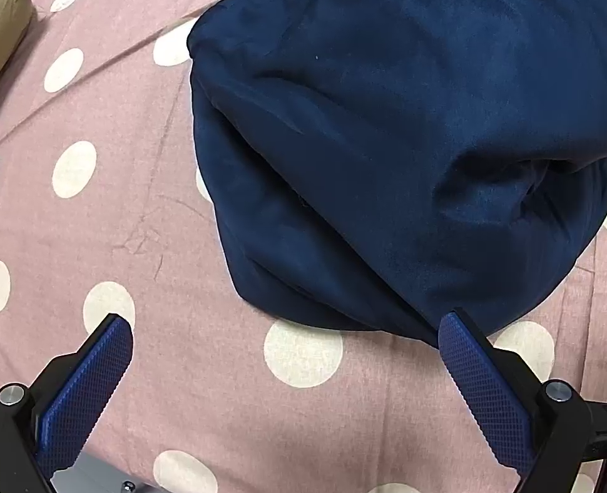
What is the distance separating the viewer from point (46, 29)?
444 mm

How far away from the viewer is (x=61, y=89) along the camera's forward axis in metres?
0.414

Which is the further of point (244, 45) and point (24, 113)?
point (24, 113)

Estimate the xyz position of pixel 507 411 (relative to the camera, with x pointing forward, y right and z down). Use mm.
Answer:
(72, 46, 38)

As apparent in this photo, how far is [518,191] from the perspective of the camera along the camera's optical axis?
5.49 inches

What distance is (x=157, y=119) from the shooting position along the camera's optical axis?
382 mm

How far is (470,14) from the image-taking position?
127 millimetres

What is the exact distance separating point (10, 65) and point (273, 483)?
0.706m

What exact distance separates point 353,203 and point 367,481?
0.887 ft

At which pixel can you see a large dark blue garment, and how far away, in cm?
(437, 82), 13.6 cm

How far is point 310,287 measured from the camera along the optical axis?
0.241m

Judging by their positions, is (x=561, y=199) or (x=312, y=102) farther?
(x=561, y=199)

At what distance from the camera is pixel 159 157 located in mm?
375

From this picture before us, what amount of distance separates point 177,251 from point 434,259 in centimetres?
26.7

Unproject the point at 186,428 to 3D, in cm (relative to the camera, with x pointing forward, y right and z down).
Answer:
(32.9, -10.9, 17.9)

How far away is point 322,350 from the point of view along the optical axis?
0.324 metres

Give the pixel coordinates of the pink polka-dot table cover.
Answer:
[137, 182]

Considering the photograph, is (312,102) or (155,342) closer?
(312,102)

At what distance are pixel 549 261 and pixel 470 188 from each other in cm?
9.7
